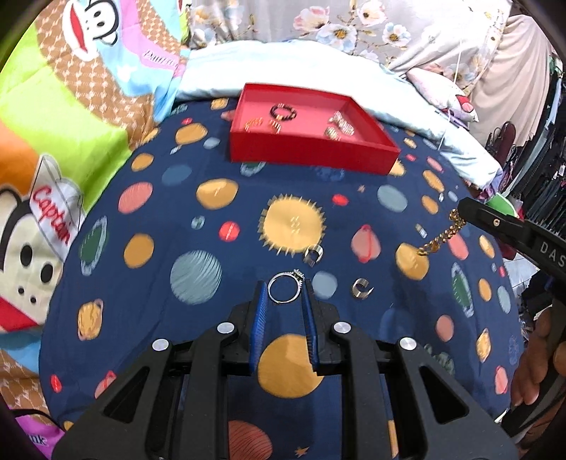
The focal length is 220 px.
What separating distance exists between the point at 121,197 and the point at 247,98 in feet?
1.077

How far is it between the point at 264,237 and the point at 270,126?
0.229 meters

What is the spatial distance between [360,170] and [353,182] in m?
0.033

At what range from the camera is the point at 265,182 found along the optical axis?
261 millimetres

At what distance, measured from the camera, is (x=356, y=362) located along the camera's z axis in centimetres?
5.7

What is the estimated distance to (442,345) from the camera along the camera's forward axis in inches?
6.34

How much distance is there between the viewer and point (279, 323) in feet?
0.543

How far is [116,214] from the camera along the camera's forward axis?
201mm

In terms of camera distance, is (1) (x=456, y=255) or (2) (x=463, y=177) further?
(2) (x=463, y=177)

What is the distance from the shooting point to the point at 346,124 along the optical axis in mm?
382

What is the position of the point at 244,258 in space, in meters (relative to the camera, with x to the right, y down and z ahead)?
(-0.035, 0.027, 0.197)

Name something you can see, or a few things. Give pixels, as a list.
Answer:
- shiny gold chain (440, 238)
- silver ring (284, 287)

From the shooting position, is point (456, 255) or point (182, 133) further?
point (182, 133)

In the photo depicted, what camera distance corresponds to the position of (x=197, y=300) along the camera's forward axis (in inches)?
6.54

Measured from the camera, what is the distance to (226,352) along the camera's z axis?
6.6cm

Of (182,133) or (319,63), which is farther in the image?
(319,63)

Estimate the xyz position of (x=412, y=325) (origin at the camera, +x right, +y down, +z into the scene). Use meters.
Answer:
(0.130, 0.096, 0.175)

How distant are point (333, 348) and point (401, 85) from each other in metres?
1.278
